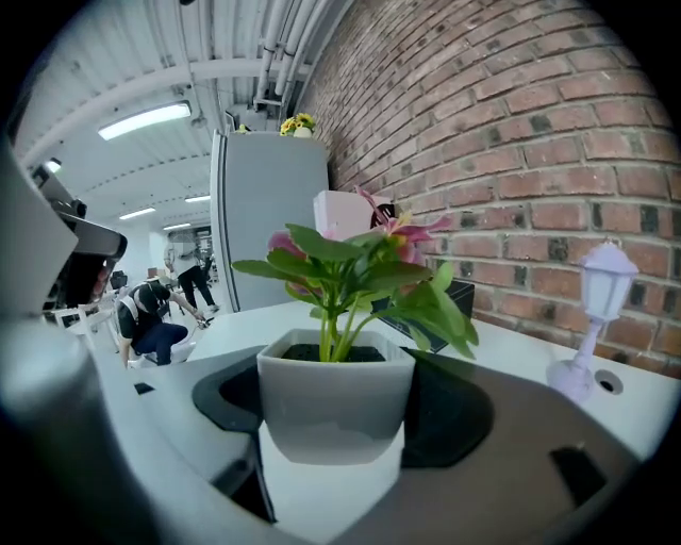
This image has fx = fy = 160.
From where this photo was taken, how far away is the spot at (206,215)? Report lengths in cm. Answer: 356.5 centimeters
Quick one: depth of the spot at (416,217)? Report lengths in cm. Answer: 44.1 centimeters
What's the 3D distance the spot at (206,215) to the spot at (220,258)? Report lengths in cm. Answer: 457.1 centimeters
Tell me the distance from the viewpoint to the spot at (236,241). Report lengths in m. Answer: 0.615 meters
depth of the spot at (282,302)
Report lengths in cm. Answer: 72.7 centimeters
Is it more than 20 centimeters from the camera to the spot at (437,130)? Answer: Yes
